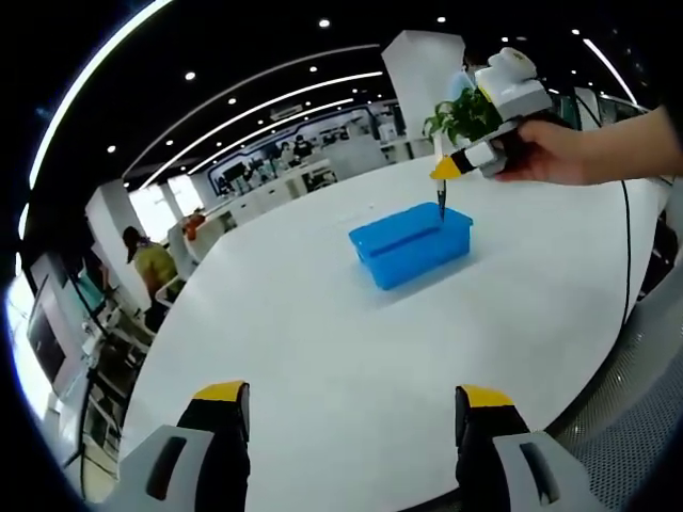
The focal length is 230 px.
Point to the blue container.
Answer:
(411, 243)

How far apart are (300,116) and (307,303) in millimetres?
5386

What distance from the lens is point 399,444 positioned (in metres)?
0.147

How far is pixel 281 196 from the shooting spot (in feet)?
8.185

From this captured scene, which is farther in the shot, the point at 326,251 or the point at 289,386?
the point at 326,251

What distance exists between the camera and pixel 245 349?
295 millimetres

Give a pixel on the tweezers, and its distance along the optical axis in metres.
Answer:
(440, 198), 0.272 metres

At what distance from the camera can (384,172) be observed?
36.87 inches

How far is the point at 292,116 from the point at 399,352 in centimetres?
554.3

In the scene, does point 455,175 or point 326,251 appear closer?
point 455,175

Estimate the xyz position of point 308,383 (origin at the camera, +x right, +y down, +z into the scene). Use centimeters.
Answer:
(-5.0, 11.6, 22.5)

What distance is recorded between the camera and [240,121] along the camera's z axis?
383.3cm

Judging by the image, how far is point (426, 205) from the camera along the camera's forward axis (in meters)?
0.379

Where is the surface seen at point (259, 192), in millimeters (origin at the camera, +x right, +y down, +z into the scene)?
(-1139, -1019, 2408)

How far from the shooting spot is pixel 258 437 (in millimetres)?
178

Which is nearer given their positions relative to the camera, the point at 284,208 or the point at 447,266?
the point at 447,266

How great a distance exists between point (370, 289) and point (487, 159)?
22.8cm

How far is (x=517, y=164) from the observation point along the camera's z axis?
0.177m

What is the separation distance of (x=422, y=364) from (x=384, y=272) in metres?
0.127
